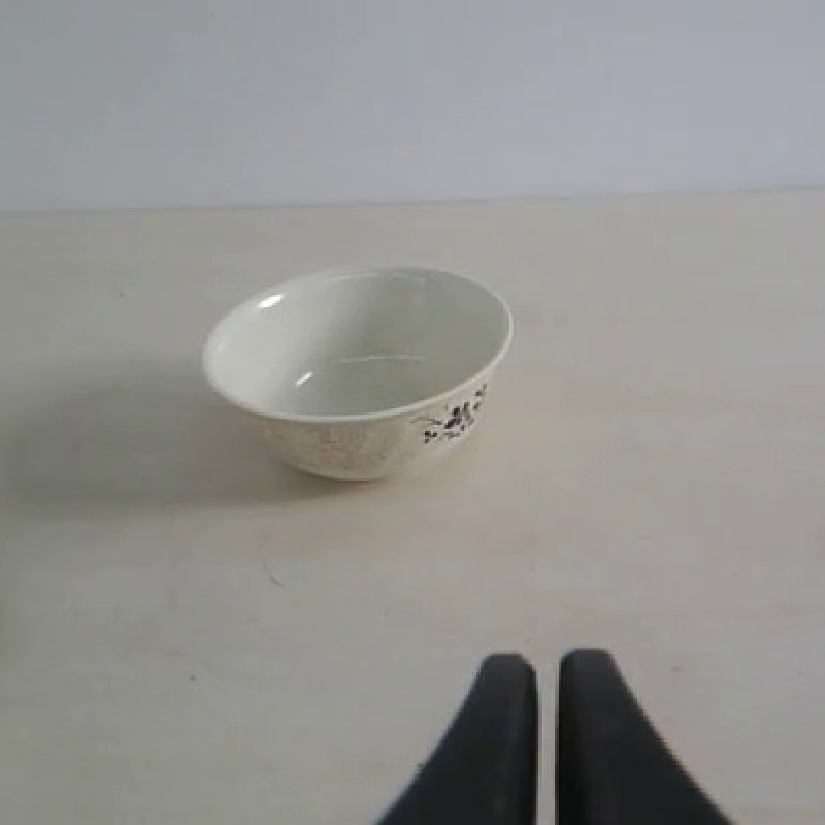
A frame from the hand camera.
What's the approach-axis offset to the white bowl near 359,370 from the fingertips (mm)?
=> 356mm
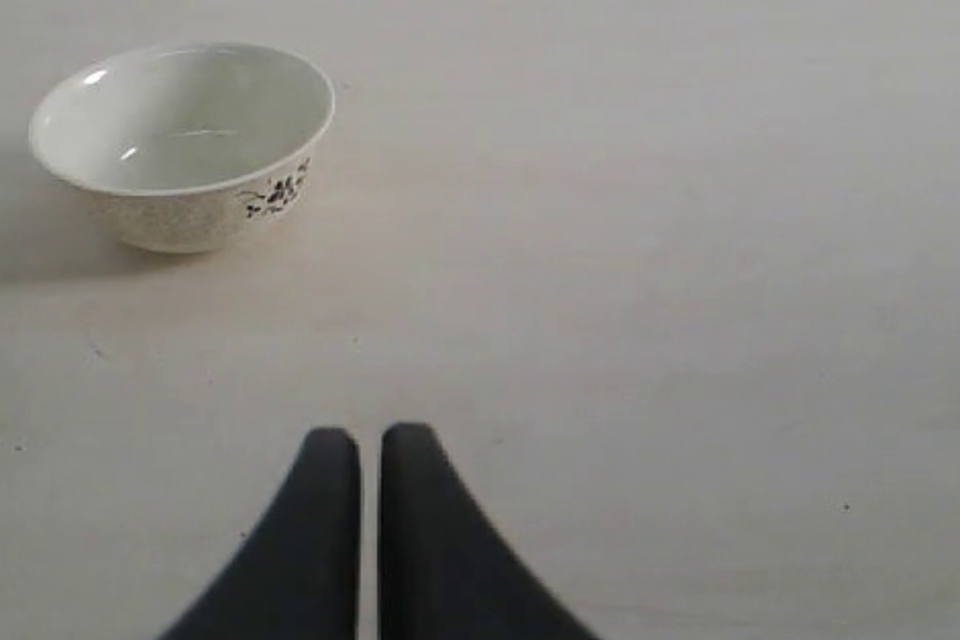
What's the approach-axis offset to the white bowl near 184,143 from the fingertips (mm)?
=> 357mm
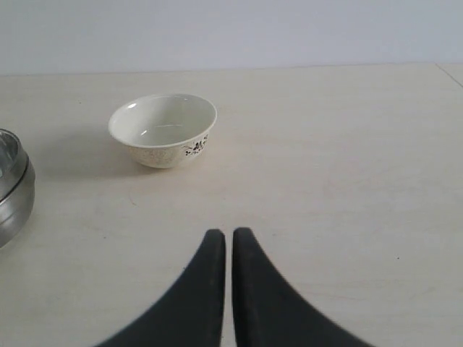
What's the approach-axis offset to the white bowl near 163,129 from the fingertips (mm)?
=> 356mm
